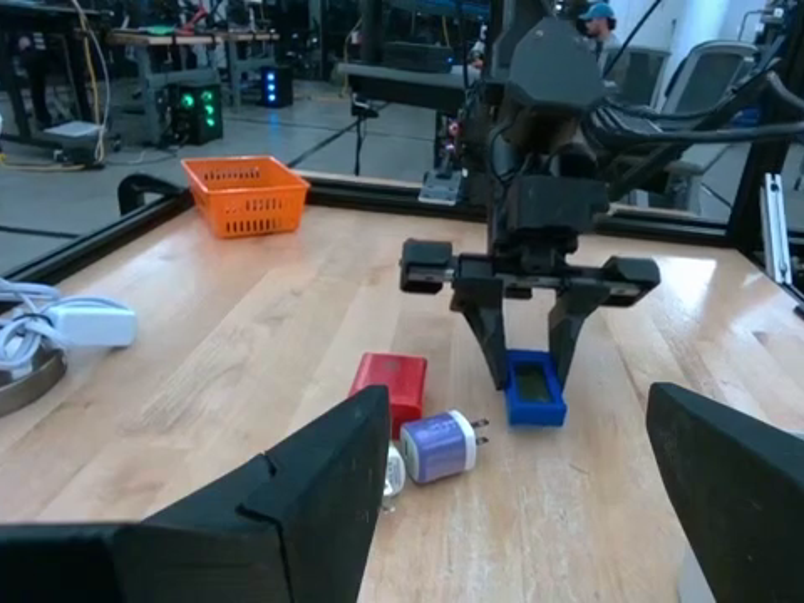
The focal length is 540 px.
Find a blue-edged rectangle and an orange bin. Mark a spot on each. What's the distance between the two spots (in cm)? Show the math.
Blue-edged rectangle: pixel (535, 391), depth ≈ 35.0 cm
Orange bin: pixel (248, 191), depth ≈ 58.6 cm
Offset in the image plane ≈ 33.3 cm
Depth offset = 58.6 − 35.0 = 23.6 cm
Distance = √(offset in the image plane² + depth offset²) = √(33.3² + 23.6²) = 40.8 cm
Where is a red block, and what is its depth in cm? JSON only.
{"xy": [386, 369], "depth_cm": 34.7}
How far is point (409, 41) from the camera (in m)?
1.183
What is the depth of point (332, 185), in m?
0.771
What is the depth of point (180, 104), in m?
4.153
